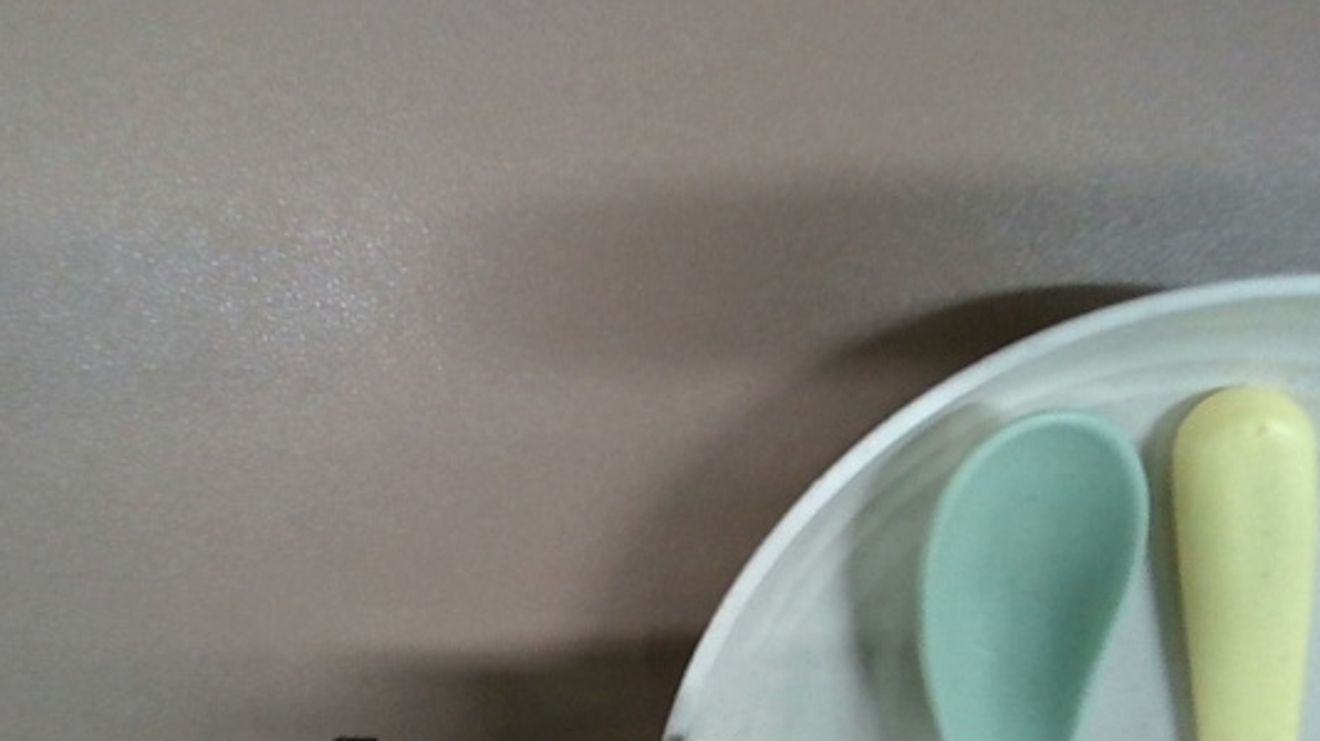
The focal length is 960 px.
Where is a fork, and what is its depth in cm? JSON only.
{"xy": [1249, 605], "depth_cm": 16.7}
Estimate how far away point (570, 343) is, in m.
0.172
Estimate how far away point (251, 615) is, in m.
0.183
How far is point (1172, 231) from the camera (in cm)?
16.6
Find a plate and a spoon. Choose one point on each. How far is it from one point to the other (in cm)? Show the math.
Plate: at (833, 630), depth ≈ 17.5 cm
Spoon: at (1031, 576), depth ≈ 16.3 cm
Difference across the image ≈ 3.3 cm
Depth difference = 17.5 − 16.3 = 1.2 cm
Distance = √(difference across the image² + depth difference²) = √(3.3² + 1.2²) = 3.5 cm
